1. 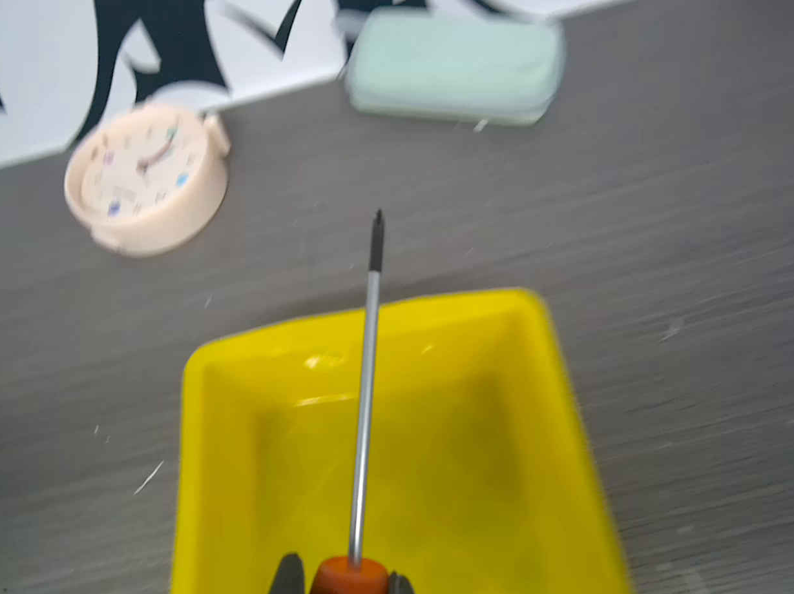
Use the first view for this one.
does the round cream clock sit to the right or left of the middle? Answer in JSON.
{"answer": "left"}

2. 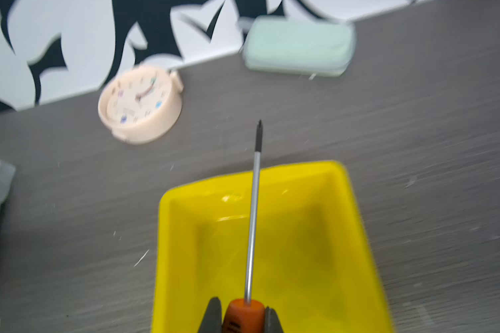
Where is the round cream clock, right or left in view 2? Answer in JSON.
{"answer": "left"}

